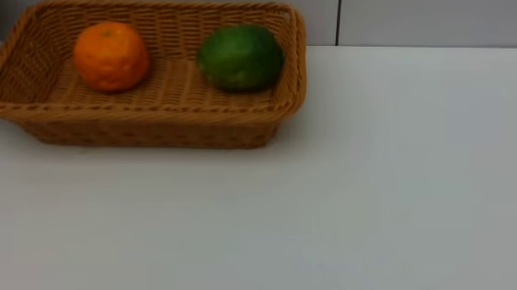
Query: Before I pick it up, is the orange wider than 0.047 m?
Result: Yes.
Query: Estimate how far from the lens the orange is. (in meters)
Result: 0.556 m.
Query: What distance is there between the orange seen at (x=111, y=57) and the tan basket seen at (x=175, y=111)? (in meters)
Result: 0.123 m.
